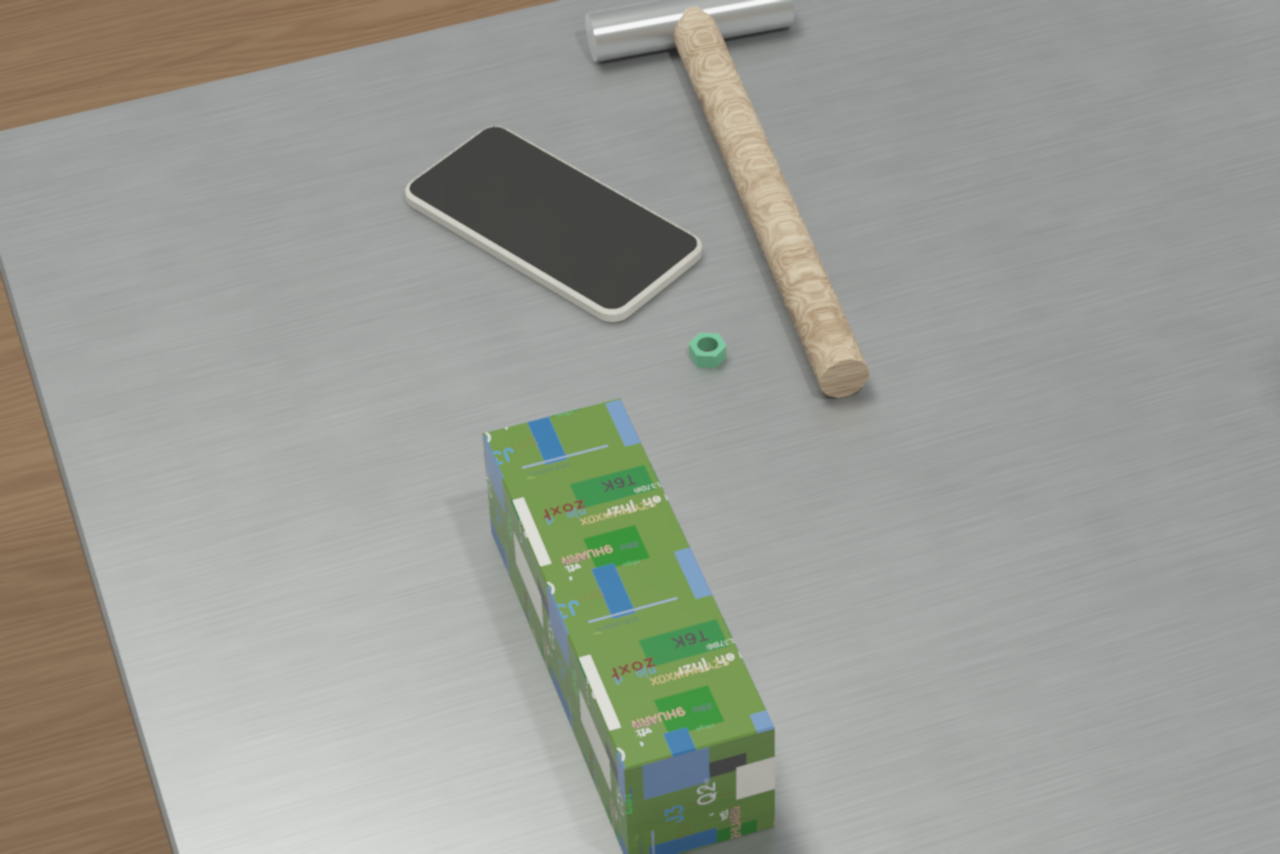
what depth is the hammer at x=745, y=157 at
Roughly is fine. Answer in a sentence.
The range from the camera to the hammer at x=745, y=157 is 1.6 metres.
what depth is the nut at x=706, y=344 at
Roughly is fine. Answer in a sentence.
The range from the camera to the nut at x=706, y=344 is 1.5 metres.
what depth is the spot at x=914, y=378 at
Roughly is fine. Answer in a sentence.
The range from the camera to the spot at x=914, y=378 is 1.5 metres.
